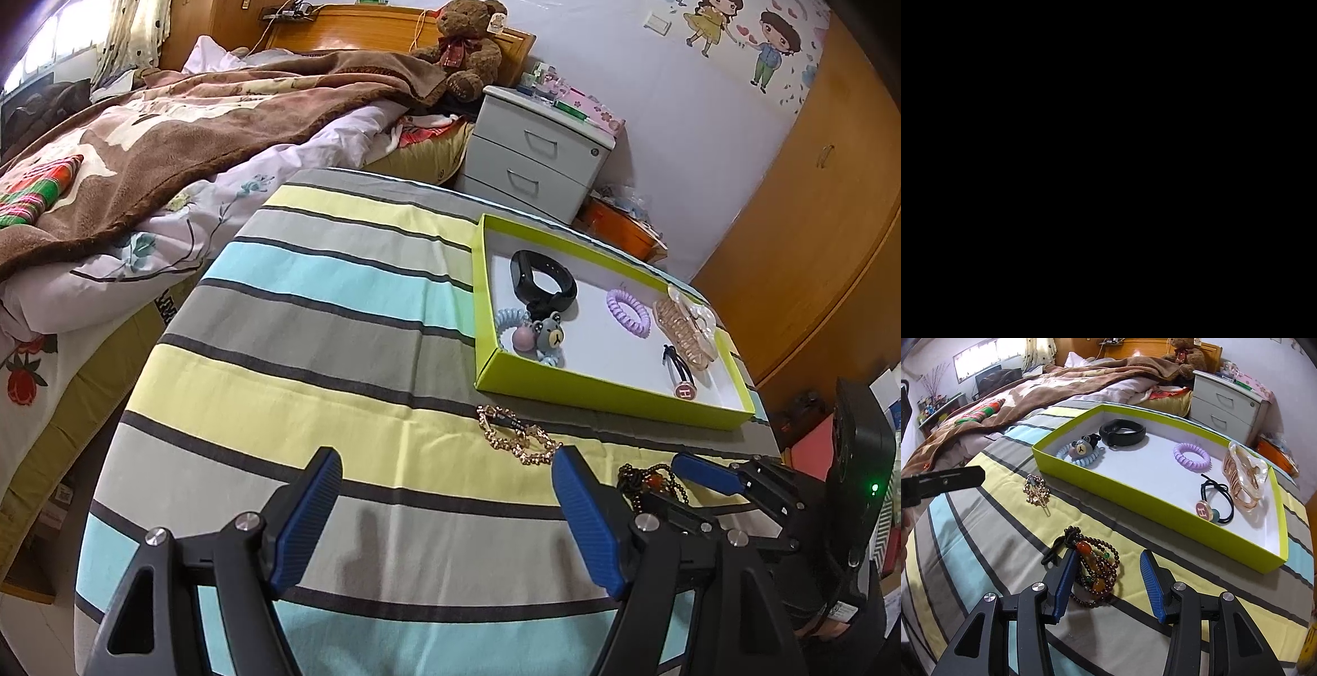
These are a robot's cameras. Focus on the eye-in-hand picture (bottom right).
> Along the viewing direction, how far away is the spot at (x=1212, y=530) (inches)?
4.1
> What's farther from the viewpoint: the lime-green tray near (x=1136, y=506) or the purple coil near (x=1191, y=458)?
purple coil
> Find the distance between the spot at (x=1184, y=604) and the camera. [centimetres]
6.3
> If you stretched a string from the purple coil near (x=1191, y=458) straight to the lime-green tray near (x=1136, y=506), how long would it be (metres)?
0.121
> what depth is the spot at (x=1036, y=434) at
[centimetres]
25.6
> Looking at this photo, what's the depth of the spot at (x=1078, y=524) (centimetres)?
14.4
